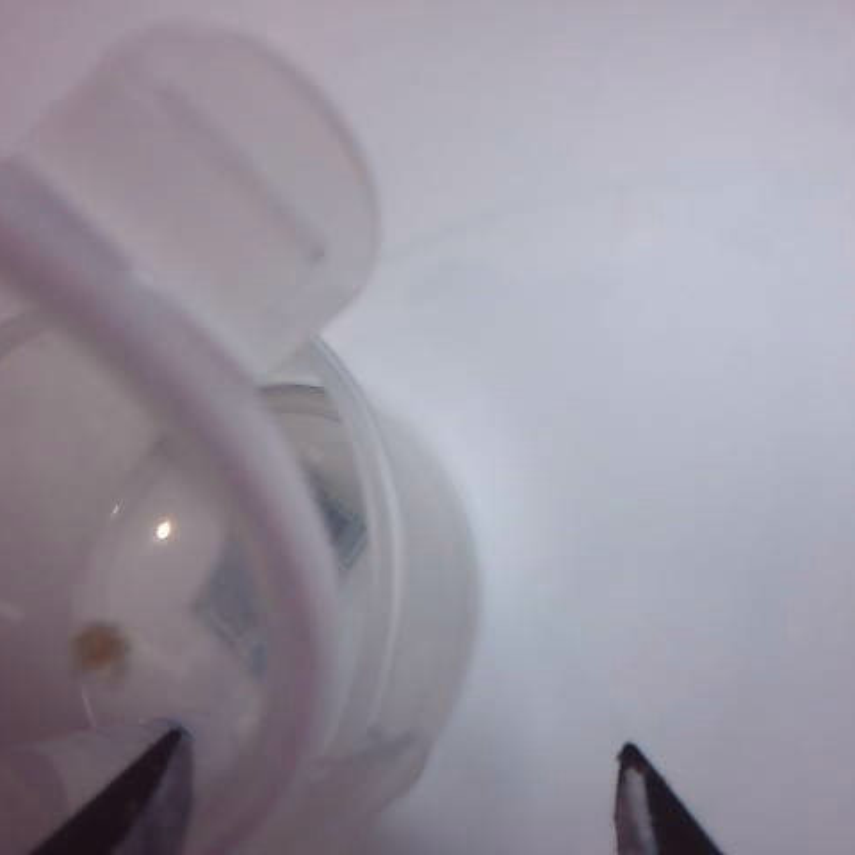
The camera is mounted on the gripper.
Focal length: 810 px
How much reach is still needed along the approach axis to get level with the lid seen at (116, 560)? 14.7 centimeters
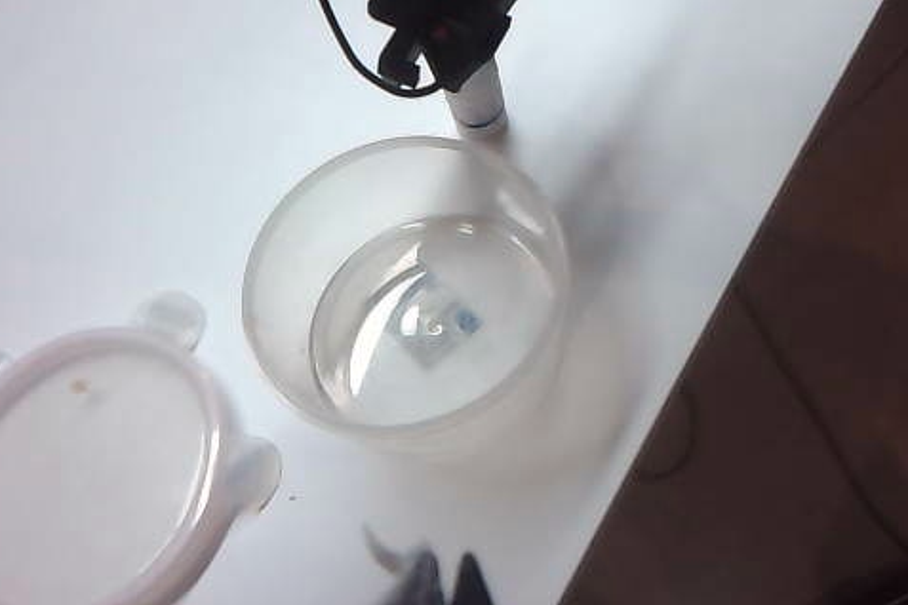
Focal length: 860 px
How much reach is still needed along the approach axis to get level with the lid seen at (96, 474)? 27.4 centimeters
